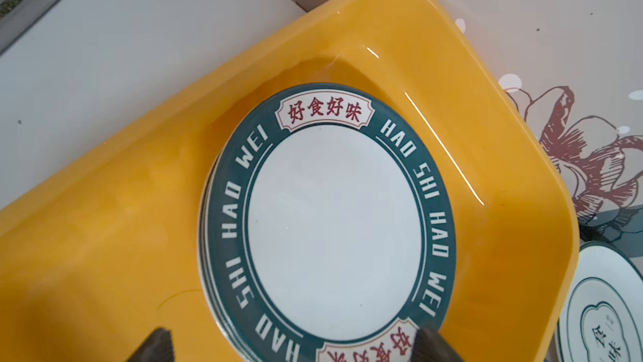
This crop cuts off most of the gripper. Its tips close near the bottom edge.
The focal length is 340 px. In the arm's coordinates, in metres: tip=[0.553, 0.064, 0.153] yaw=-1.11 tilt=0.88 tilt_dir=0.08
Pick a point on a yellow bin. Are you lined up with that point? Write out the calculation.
Yellow bin: pixel (21, 318)
Going straight down, the gripper lands at: (208, 310)
Gap right in the image: about -0.088 m
Gap up in the image: about -0.002 m
Image right, in the arm's axes = (cos(yaw), sin(yaw)) = (cos(-1.11), sin(-1.11)) = (0.445, -0.896)
Image up, in the arm's axes = (-sin(yaw), cos(yaw)) = (0.896, 0.445)
Move = gap right * image right + gap up * image up = -0.088 * (0.445, -0.896) + (-0.002) * (0.896, 0.445) = (-0.041, 0.078) m
New position = tip + move = (0.553, 0.064) + (-0.041, 0.078) = (0.512, 0.142) m
Length of the move = sqrt((-0.041)^2 + 0.078^2) = 0.088 m
Lined up (within 0.02 m)? 0.088 >= 0.02, so no
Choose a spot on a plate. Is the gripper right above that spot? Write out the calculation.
Plate: pixel (612, 335)
Going straight down, the gripper lands at: (208, 310)
Gap right in the image: about 0.416 m
Gap up in the image: about -0.041 m
Image right, in the arm's axes = (cos(yaw), sin(yaw)) = (cos(-1.11), sin(-1.11)) = (0.445, -0.896)
Image up, in the arm's axes = (-sin(yaw), cos(yaw)) = (0.896, 0.445)
Move = gap right * image right + gap up * image up = 0.416 * (0.445, -0.896) + (-0.041) * (0.896, 0.445) = (0.148, -0.391) m
New position = tip + move = (0.553, 0.064) + (0.148, -0.391) = (0.701, -0.327) m
Length of the move = sqrt(0.148^2 + (-0.391)^2) = 0.418 m
Lined up (within 0.02 m)? 0.418 >= 0.02, so no
